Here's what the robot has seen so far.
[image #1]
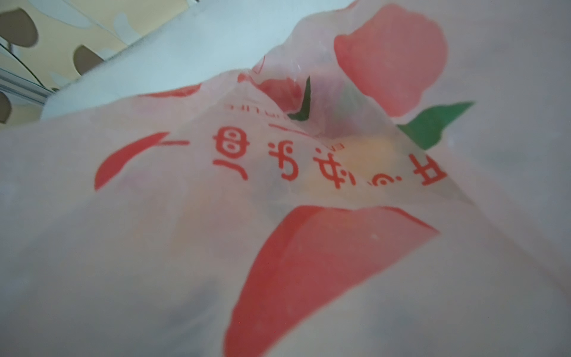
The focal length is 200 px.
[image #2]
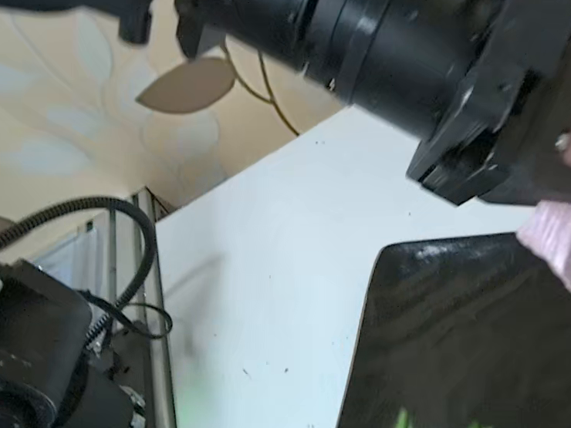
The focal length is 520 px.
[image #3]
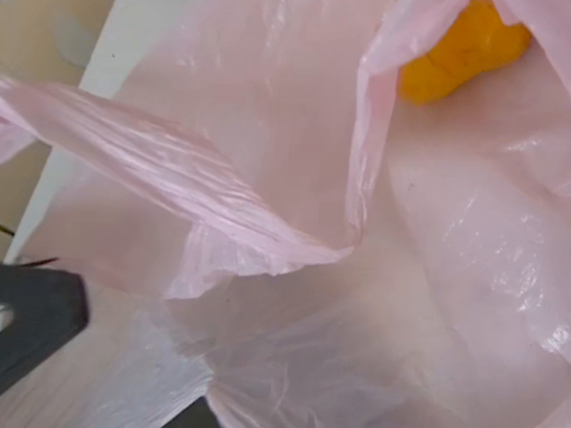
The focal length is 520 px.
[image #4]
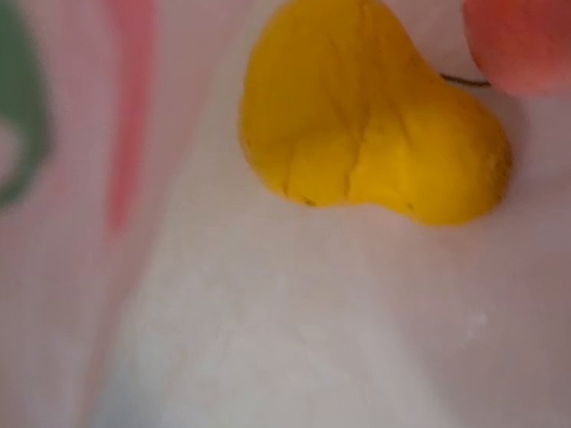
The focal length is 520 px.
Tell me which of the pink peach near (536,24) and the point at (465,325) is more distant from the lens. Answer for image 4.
The point at (465,325).
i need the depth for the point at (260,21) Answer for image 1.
Around 252 millimeters.
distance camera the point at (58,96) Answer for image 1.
Around 458 millimeters.
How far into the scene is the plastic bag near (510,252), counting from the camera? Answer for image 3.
Around 245 millimeters.
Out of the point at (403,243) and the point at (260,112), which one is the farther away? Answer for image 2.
The point at (260,112).
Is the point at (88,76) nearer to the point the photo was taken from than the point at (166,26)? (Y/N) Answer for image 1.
N.
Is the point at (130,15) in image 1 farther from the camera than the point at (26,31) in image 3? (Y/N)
N.
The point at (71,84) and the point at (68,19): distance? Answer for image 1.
Around 140 millimeters.
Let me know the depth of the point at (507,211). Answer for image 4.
Around 150 millimeters.
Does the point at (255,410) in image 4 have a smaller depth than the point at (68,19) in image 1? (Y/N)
Y.
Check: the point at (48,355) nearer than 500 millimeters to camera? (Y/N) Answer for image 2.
Y.
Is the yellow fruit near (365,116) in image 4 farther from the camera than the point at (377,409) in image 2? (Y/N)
N.
